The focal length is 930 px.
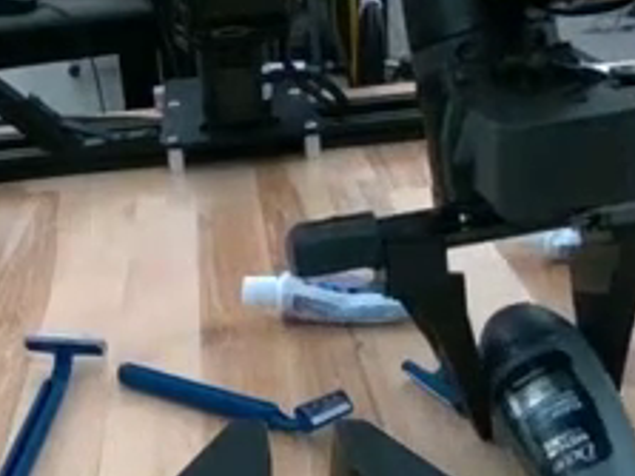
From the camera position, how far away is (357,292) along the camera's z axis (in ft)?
1.579

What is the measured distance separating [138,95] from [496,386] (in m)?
0.898

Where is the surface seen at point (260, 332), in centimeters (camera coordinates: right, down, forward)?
(-3.1, 4.9, 47.9)

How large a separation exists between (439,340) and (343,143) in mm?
415

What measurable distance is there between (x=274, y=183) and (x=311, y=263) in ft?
1.107

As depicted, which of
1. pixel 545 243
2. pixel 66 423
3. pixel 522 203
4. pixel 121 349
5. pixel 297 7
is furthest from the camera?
pixel 297 7

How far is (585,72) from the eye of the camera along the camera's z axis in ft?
1.152

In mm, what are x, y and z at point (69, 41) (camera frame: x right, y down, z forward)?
(-303, -238, 1111)

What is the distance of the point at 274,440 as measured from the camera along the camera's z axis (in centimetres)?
38.9

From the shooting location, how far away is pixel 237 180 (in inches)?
27.51

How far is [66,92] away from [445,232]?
0.813 meters

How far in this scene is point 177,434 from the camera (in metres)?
0.396

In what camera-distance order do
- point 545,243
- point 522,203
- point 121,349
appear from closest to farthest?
point 522,203 < point 121,349 < point 545,243

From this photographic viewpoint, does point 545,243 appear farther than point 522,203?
Yes

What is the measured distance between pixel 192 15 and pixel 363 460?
0.642 m

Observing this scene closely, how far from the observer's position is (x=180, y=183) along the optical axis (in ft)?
2.294

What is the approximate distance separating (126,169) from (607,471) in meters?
0.510

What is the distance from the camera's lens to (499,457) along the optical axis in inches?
14.75

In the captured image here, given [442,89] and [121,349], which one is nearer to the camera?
[442,89]

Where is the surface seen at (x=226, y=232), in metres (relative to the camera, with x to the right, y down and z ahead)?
(-0.062, -0.003, 0.609)

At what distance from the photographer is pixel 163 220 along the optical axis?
2.073 feet

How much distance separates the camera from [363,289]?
1.587 feet

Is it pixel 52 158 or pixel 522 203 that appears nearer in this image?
pixel 522 203
